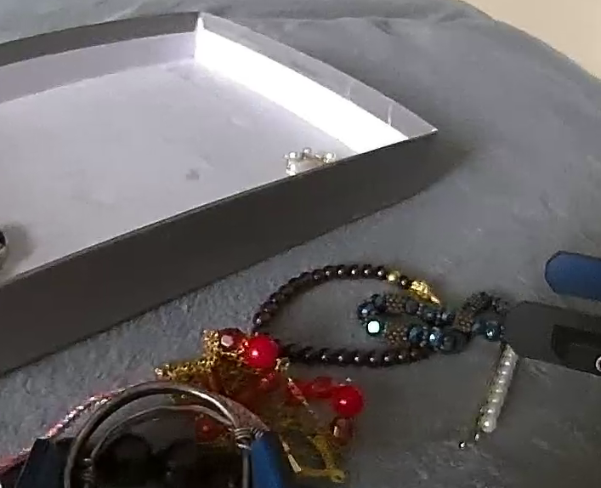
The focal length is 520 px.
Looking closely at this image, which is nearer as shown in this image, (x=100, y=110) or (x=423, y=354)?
(x=423, y=354)

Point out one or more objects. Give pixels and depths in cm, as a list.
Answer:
- shallow grey box (73,305): 13.3 cm

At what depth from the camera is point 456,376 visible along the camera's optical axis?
0.569ft

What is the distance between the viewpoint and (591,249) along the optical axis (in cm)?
27.7

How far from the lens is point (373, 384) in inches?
6.36

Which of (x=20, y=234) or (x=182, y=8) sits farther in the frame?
(x=182, y=8)

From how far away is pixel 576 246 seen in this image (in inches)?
10.76

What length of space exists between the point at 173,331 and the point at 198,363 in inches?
0.75

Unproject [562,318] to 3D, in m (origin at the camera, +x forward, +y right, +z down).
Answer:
(0.155, 0.087, 0.020)

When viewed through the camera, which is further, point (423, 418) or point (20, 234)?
point (20, 234)

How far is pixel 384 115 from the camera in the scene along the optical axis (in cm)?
26.3

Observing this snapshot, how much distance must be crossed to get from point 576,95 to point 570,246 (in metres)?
0.399

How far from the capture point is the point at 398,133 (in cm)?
25.9

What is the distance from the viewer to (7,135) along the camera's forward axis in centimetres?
22.9

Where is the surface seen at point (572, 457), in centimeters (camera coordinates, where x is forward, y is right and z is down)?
(15.6, 10.1, 6.7)

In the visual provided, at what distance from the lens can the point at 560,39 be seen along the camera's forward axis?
1.195 m

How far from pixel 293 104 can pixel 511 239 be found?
5.62 inches

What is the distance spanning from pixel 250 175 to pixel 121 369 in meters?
0.120
